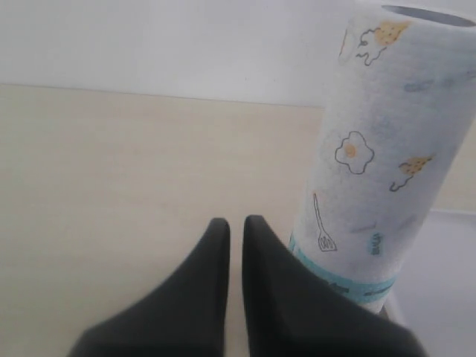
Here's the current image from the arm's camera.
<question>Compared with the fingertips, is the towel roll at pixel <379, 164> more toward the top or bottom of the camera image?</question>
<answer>top</answer>
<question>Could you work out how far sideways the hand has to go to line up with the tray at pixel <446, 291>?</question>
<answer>right by 19.2 centimetres</answer>
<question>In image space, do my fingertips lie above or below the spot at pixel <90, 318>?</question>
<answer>above</answer>
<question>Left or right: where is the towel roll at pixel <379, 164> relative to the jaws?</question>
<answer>right</answer>
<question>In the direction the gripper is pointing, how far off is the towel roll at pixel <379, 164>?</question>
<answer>roughly 8.8 centimetres</answer>
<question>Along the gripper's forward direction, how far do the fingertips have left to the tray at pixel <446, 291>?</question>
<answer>roughly 17.6 centimetres</answer>
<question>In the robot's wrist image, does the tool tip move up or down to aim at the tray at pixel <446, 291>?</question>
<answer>down</answer>
